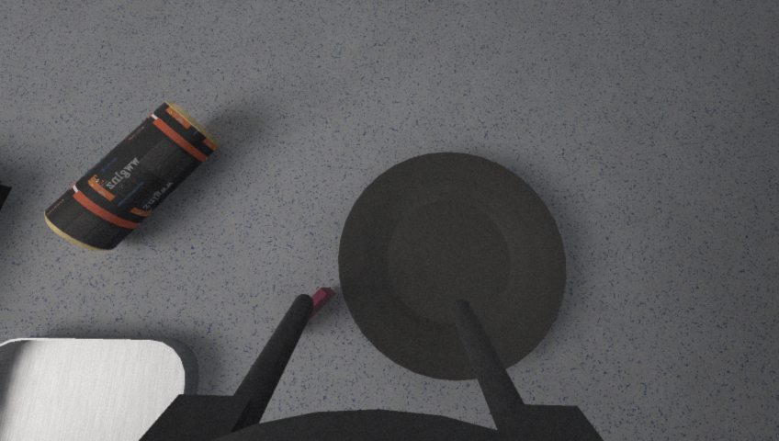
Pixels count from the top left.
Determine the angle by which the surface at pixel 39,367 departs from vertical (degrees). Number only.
90
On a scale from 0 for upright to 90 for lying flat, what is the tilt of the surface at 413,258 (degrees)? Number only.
90
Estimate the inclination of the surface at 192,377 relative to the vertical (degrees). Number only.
0
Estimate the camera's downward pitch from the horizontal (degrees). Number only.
77
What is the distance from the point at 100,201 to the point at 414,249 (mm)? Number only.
254
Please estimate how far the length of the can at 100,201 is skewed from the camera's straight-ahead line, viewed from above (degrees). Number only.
41
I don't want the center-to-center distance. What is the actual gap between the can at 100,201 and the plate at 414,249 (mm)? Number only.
137
